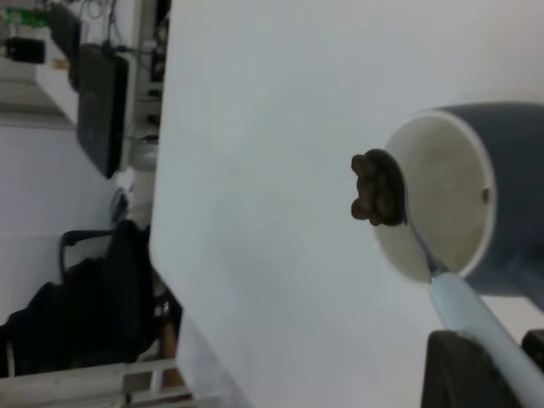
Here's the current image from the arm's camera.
Compared with point [443, 8], point [291, 286] is farther from the lens by 0.17 m.
A straight line from point [135, 197] to point [63, 170] would be 0.42 m long.
In the comparison between point [135, 197] and point [73, 30], the closer to the camera is point [73, 30].
Of point [235, 240] and point [63, 170], the one in front from the camera's view is point [235, 240].
The depth of point [148, 191] is 2.94 m.
